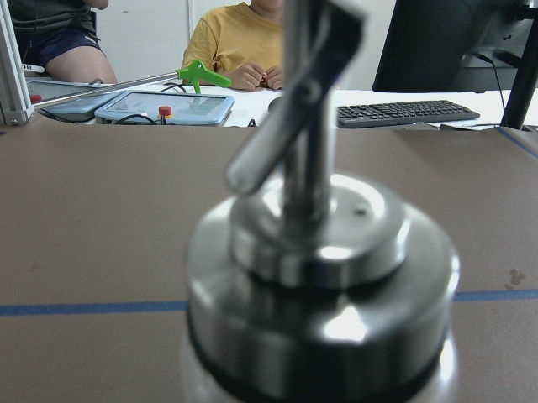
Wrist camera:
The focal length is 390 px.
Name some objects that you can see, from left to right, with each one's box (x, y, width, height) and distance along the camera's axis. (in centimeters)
1. blue drawing board: [27, 80, 91, 43], 90.8 cm
2. metal rod: [33, 72, 144, 38], 98.9 cm
3. blue drawing board: [95, 91, 139, 35], 94.3 cm
4. red button: [159, 106, 13, 11], 86.6 cm
5. green plastic trigger handle: [176, 60, 56, 34], 104.1 cm
6. black keyboard: [337, 100, 143, 28], 104.8 cm
7. black monitor: [372, 0, 166, 128], 72.4 cm

